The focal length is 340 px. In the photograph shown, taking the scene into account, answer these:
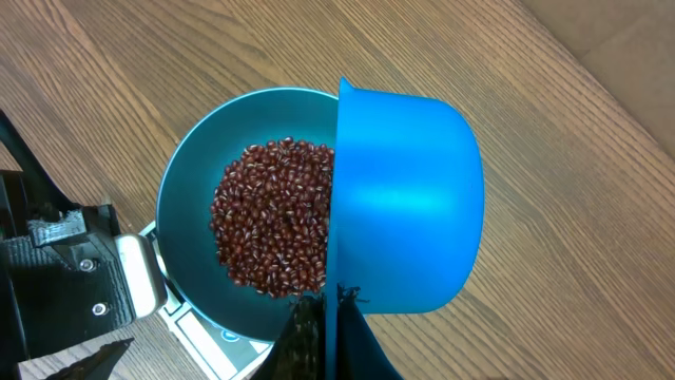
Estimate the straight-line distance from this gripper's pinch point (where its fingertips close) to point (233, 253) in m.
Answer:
0.186

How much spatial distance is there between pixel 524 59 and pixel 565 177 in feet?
0.432

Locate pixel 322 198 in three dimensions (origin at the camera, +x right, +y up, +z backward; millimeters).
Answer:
(-10, -8, -274)

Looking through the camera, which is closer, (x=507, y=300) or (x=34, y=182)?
(x=34, y=182)

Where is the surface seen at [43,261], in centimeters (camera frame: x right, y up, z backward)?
(-12.8, -3.2, -14.9)

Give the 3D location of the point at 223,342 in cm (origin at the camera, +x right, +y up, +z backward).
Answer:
(-9.5, -13.0, -28.8)

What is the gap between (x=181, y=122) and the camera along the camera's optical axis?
329 millimetres

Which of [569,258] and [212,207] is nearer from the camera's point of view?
[212,207]

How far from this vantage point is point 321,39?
0.350 metres

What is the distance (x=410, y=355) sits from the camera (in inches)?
12.28

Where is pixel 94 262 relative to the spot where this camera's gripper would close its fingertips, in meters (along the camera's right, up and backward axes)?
(-0.108, 0.002, -0.057)

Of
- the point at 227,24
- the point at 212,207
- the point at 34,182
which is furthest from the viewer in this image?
the point at 227,24

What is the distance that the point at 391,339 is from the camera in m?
0.313

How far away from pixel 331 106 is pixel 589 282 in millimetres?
306

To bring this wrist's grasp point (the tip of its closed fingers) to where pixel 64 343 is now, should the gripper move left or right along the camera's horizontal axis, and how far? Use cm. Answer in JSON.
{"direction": "left", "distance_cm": 12.2}

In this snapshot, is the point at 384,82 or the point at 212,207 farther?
the point at 384,82

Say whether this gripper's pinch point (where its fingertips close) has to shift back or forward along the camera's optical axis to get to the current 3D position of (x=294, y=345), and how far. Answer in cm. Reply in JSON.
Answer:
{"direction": "back", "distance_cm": 2.9}

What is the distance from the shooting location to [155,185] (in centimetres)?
32.0

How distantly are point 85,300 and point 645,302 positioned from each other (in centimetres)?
45.7

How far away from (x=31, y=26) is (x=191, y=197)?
26.9cm

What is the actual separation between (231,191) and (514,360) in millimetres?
298

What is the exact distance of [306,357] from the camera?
0.201 feet

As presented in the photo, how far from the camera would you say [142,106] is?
329 millimetres

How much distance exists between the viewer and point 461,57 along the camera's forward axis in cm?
35.7

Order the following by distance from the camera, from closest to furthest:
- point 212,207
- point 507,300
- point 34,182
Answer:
point 34,182
point 212,207
point 507,300

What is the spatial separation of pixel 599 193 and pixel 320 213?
291mm

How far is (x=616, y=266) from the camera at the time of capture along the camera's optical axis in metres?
0.335
